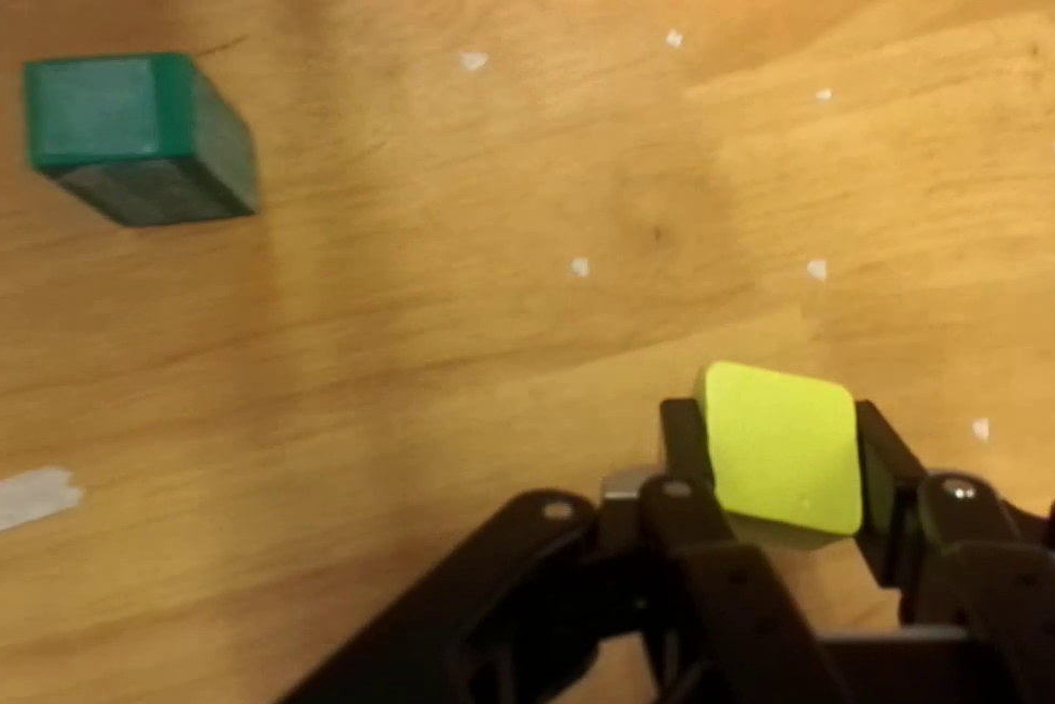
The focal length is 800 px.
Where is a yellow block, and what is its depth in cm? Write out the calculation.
Location: (780, 417)
Edges: (707, 434), (858, 464)
Apparent size = sqrt((858 - 707)^2 + (464 - 434)^2) = 154 px
True size: about 3.1 cm
Depth = focal length * true size / apparent size = 800 * 3.1 / 154 = 16.1 cm
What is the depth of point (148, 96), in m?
0.197
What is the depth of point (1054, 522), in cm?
12.5
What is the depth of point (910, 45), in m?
0.269
